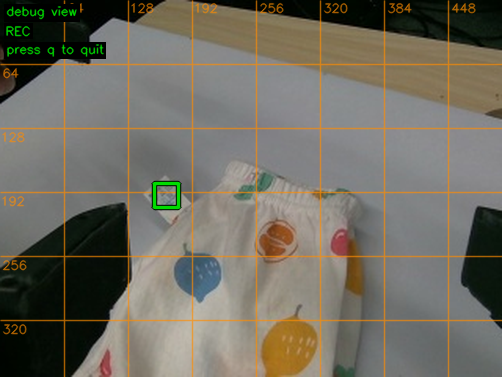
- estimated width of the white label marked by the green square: 2.7 cm
